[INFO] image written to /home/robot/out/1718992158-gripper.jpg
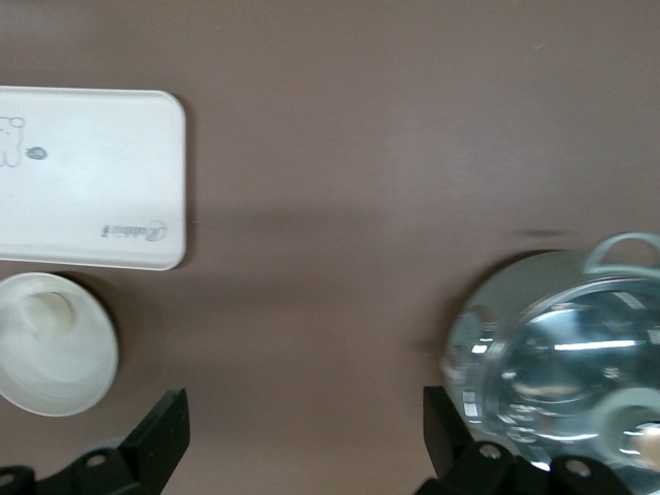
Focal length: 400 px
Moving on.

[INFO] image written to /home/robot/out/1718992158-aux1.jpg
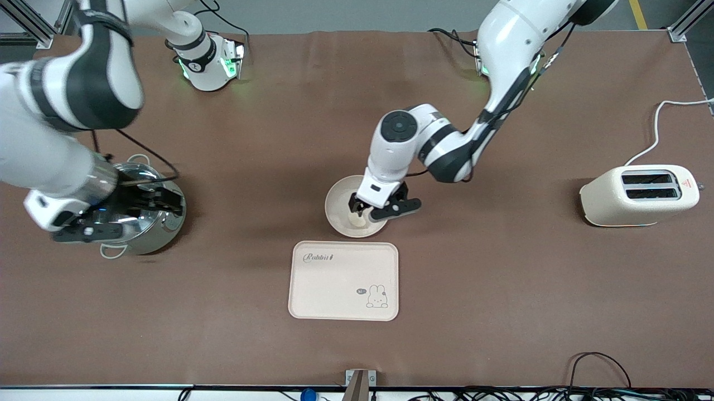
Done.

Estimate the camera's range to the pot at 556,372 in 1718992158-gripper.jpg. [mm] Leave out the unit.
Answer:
434
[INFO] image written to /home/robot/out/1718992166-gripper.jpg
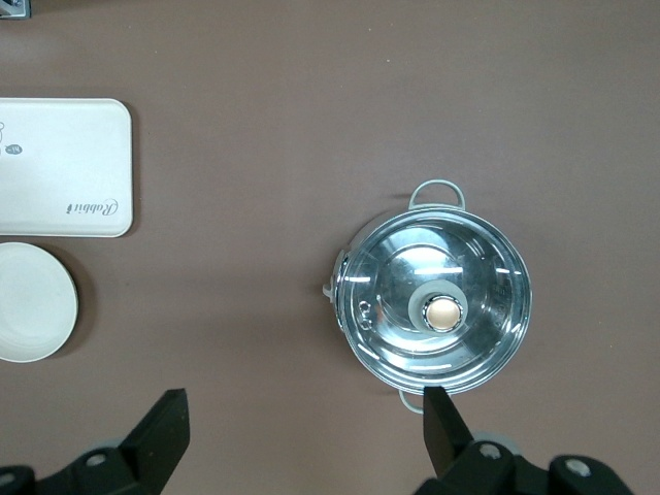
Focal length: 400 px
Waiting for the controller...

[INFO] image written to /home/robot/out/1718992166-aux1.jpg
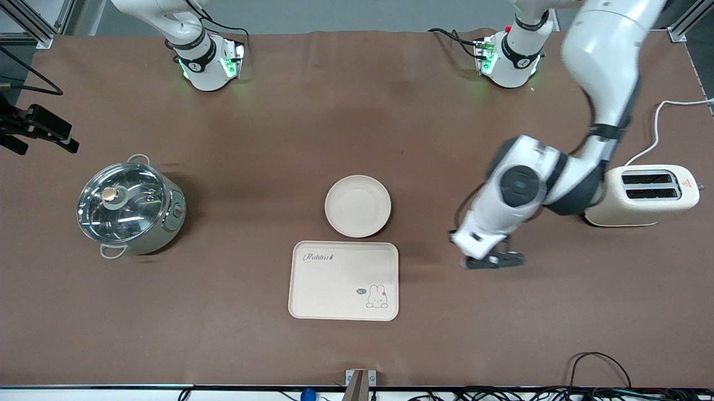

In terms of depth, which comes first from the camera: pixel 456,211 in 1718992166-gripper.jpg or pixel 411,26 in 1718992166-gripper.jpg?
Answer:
pixel 456,211 in 1718992166-gripper.jpg
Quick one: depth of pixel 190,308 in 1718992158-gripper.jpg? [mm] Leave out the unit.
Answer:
524
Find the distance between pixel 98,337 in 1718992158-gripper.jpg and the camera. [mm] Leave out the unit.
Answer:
533
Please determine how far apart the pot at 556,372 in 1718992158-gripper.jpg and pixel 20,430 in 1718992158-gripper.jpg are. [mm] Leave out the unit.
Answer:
727
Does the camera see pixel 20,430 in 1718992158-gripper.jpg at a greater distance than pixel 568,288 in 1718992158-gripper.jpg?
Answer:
yes
